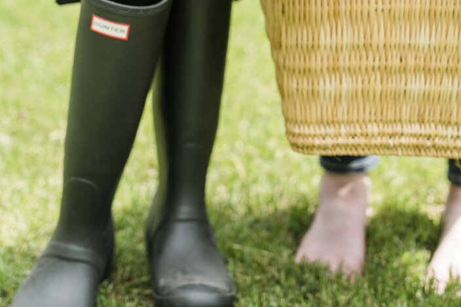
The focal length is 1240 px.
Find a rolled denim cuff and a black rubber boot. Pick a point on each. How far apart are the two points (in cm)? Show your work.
Rolled denim cuff: at (349, 163), depth ~ 148.8 cm
Black rubber boot: at (190, 140), depth ~ 138.2 cm
Gap across the image ~ 18.9 cm
Depth gap = 148.8 - 138.2 = 10.6 cm
Distance = sqrt(gap across the image**2 + depth gap**2) = sqrt(18.9**2 + 10.6**2) = 21.7 cm
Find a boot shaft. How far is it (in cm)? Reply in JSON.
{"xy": [109, 90], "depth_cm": 129.3}
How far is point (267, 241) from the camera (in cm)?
149.3
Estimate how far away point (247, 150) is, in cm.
172.2
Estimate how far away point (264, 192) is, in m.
1.609
